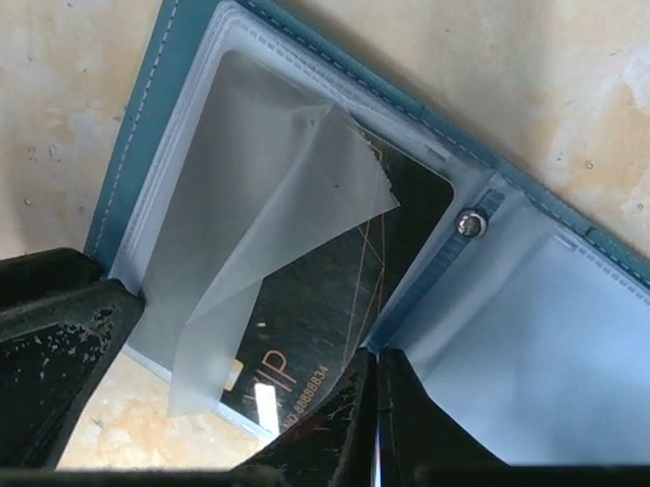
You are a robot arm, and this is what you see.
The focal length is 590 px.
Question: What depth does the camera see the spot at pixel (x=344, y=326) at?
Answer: about 14.4 cm

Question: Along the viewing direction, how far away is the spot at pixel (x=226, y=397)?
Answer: about 16.6 cm

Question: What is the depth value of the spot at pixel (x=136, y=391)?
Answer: about 18.9 cm

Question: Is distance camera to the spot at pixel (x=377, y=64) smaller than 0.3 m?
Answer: yes

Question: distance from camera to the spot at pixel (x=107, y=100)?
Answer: about 15.2 cm

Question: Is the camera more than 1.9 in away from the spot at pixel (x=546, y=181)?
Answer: yes

